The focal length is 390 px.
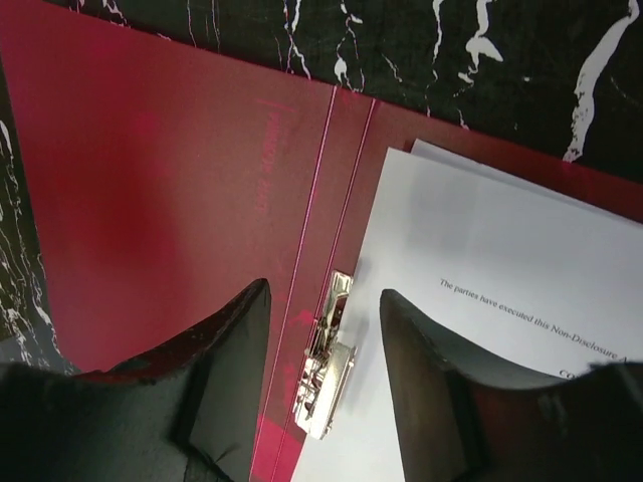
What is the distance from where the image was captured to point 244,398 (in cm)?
10.6

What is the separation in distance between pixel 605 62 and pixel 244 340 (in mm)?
140

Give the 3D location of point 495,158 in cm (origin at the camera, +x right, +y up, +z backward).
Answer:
(6.4, 3.3, -14.8)

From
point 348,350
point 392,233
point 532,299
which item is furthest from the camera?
point 348,350

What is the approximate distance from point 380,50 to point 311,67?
32 millimetres

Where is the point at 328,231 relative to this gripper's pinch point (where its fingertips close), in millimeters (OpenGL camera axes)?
(3, 26, -47)

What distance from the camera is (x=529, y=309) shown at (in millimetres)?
160

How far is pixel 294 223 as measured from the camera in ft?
0.672

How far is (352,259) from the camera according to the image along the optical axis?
195mm

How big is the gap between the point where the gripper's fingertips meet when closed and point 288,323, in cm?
8.9

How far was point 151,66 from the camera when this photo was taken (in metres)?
0.219

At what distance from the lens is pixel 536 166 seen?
142mm

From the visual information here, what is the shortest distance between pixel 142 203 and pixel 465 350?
0.789 ft

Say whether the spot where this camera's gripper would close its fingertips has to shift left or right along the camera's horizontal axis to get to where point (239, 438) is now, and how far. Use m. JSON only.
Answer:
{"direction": "left", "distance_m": 0.020}

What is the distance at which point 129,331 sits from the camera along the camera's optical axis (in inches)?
13.01

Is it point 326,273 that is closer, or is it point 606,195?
point 606,195

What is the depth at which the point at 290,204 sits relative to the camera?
0.663 feet

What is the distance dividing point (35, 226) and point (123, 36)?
22.1 centimetres

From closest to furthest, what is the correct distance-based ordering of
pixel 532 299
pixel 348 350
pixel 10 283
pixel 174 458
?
pixel 174 458 → pixel 532 299 → pixel 348 350 → pixel 10 283

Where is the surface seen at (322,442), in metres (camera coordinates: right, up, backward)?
(-0.002, -0.126, -0.251)

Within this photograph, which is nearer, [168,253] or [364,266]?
[364,266]

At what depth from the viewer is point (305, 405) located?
243 millimetres

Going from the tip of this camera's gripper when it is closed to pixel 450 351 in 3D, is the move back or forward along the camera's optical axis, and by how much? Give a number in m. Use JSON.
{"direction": "back", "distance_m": 0.065}

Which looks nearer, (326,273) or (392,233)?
(392,233)

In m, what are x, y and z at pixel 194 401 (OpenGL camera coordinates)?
(-0.023, -0.027, -0.068)

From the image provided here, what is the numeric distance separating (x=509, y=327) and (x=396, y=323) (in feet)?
0.260

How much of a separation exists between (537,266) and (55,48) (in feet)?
1.022
